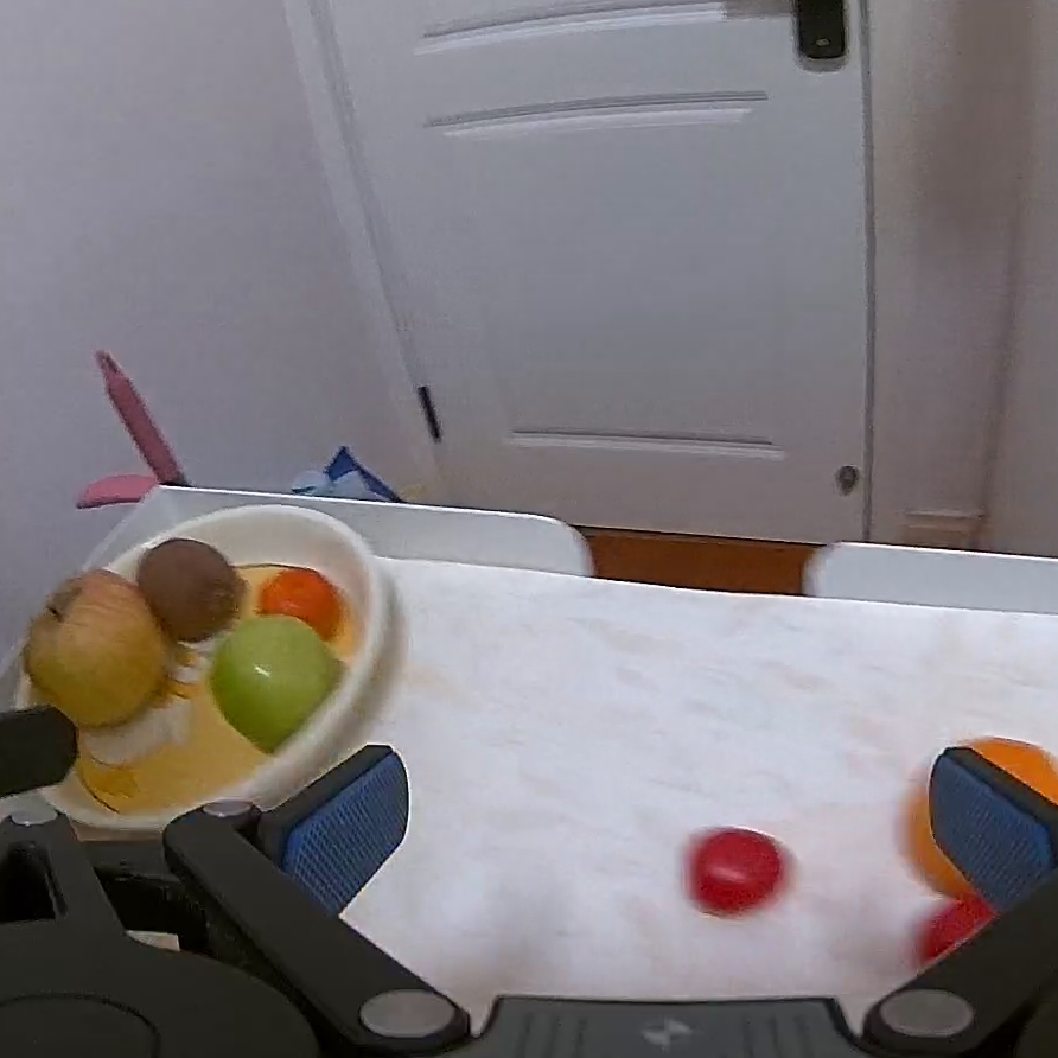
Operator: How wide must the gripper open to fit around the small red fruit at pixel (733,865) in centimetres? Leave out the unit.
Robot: 3
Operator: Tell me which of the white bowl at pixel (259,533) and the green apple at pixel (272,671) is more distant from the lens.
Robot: white bowl
